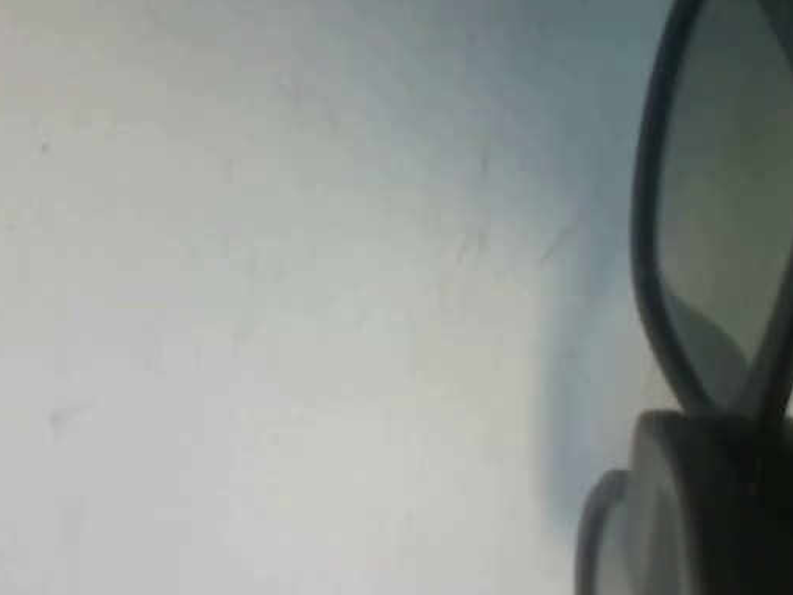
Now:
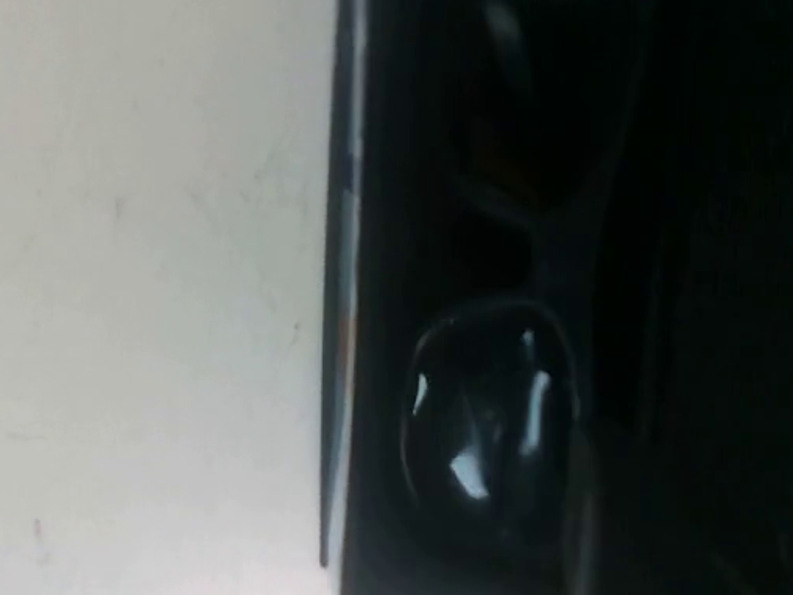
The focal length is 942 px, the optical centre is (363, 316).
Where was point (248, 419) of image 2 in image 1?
out of view
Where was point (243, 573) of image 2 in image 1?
out of view
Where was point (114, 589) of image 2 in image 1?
out of view
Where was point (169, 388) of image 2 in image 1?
out of view
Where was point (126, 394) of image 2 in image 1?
out of view
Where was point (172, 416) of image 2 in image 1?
out of view
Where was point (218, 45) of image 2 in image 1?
out of view
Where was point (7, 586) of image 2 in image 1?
out of view
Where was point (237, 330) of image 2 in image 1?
out of view
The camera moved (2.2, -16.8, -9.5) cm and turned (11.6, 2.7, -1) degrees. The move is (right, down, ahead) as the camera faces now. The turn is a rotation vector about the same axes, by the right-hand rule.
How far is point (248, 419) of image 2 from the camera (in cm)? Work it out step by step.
Match in image 1: out of view, so can't triangulate
Depth: about 21.9 cm
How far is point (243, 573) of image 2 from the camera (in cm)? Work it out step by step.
Match in image 1: out of view, so can't triangulate
Depth: about 22.5 cm
